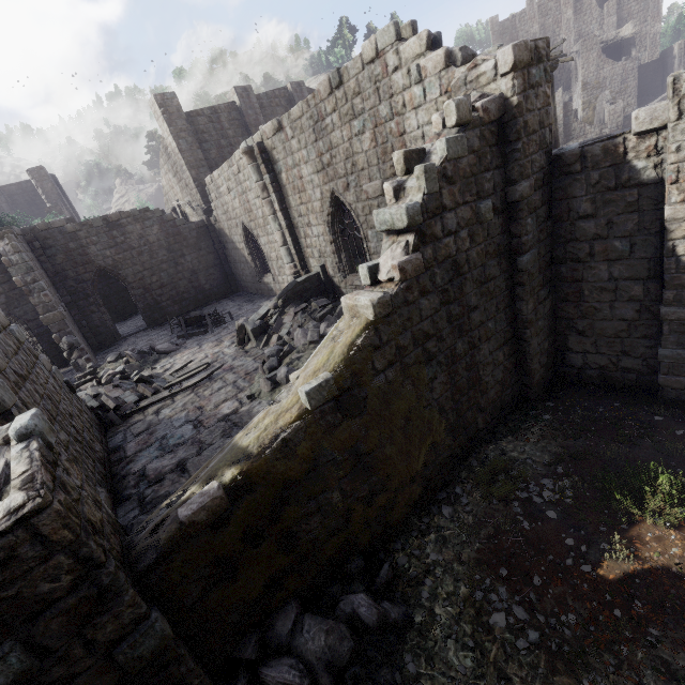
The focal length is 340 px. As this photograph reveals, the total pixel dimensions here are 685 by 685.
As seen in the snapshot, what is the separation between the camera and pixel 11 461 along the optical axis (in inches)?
129

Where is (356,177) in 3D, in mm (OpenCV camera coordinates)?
(433, -4953, 10258)

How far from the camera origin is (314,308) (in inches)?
503

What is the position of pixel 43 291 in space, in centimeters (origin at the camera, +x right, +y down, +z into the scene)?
(-1226, -208, 1404)

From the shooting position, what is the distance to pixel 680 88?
5.42 metres

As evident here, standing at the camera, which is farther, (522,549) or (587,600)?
(522,549)

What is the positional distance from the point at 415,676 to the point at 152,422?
26.6 ft

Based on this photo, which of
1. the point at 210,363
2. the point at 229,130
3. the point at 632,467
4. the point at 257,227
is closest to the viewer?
the point at 632,467

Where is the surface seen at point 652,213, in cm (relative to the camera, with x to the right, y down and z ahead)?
(599, -249, 662)

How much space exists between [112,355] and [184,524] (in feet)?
42.9

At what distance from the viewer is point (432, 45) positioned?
748 centimetres

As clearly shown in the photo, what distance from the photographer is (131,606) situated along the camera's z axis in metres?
3.55

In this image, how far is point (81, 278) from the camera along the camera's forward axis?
18.7m

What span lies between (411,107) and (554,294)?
18.4 ft

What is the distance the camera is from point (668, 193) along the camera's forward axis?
608 cm

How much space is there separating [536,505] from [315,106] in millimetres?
11681

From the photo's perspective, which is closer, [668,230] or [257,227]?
[668,230]

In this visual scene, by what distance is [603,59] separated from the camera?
144 ft

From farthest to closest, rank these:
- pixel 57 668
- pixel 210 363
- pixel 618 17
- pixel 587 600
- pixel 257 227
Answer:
pixel 618 17 → pixel 257 227 → pixel 210 363 → pixel 587 600 → pixel 57 668

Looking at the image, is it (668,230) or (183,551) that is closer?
(183,551)

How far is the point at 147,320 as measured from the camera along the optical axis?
2095 centimetres

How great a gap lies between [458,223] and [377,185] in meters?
4.26

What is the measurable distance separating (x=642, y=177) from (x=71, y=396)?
42.8 ft
